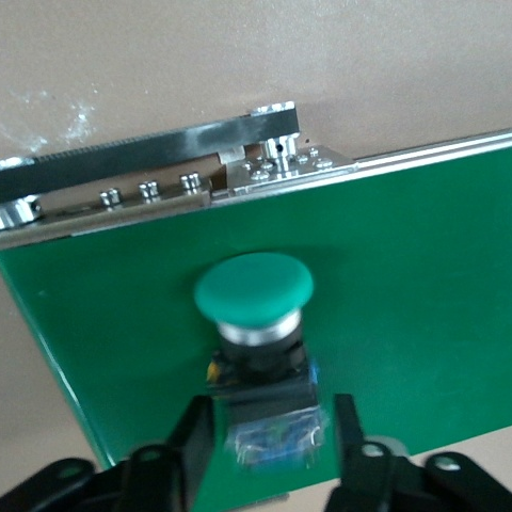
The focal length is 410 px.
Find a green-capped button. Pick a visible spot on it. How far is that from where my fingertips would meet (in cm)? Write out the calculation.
Where the fingertips would meet: pixel (273, 416), depth ≈ 16.4 cm
Green-capped button: pixel (250, 290), depth ≈ 14.7 cm
Ahead = object depth - fingertip depth = 14.7 - 16.4 = -1.7 cm
Right of the fingertips ≈ -0.7 cm
Down from the fingertips ≈ -5.2 cm
Distance = √(ahead² + right² + down²) = √((-1.7)² + (-0.7)² + (-5.2)²) = 5.5 cm
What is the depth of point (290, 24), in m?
0.191
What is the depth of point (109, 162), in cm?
14.8
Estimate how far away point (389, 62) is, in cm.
20.7
